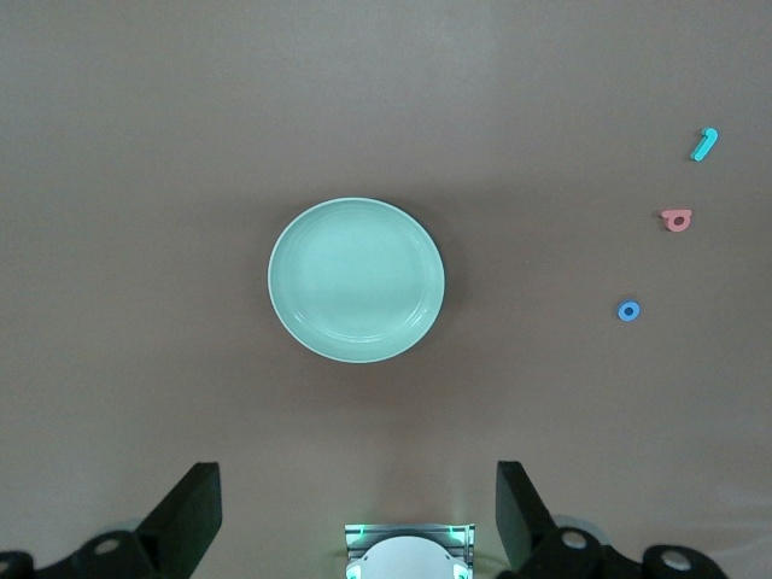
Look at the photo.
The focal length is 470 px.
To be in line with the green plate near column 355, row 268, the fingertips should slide 3.0 centimetres to the left.
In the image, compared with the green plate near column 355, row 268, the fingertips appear lower.
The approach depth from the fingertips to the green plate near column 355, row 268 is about 38.4 centimetres.
